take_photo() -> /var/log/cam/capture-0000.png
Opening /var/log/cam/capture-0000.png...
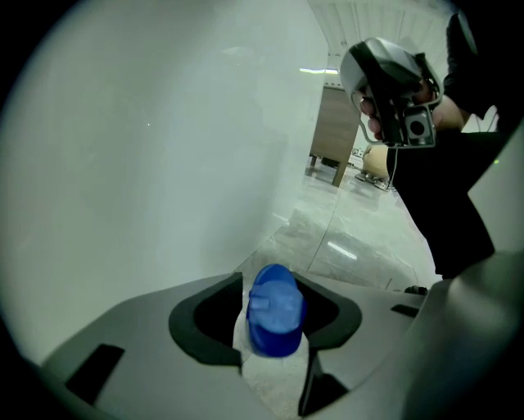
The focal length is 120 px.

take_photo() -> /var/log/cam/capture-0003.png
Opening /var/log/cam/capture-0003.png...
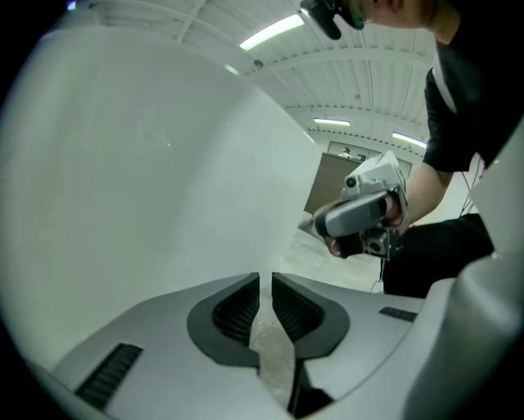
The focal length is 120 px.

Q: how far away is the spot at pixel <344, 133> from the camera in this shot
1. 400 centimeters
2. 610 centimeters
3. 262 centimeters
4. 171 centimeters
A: 1
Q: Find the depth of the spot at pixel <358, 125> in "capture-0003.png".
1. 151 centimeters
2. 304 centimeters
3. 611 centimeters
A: 2
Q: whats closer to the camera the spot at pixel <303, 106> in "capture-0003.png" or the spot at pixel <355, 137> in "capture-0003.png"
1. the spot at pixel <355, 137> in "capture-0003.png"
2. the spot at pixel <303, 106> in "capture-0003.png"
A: 2
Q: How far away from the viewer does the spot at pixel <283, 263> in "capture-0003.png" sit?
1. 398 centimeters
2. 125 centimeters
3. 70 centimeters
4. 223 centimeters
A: 3
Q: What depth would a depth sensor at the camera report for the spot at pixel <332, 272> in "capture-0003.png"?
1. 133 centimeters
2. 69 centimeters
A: 2
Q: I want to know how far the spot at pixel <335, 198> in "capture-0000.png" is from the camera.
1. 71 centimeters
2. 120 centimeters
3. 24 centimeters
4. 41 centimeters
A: 1
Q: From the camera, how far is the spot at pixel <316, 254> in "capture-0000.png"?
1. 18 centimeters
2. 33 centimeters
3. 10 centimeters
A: 2
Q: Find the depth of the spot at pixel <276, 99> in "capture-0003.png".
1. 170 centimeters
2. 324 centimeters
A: 2
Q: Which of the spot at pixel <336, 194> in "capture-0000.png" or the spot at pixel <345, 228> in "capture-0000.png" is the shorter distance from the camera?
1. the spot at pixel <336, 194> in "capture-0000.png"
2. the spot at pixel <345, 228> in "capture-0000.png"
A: 2
